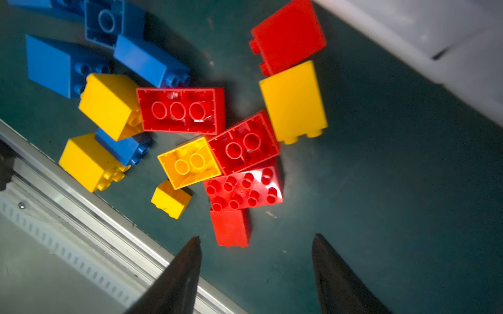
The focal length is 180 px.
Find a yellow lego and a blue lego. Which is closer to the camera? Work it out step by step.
Yellow lego: pixel (290, 89), depth ≈ 10.9 cm
Blue lego: pixel (61, 62), depth ≈ 13.3 cm
Depths: 10.9 < 13.3
Closer: yellow lego
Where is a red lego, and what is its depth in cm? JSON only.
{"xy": [289, 37], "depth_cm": 11.5}
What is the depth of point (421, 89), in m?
0.121
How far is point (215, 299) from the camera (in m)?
0.220
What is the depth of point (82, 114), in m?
0.180
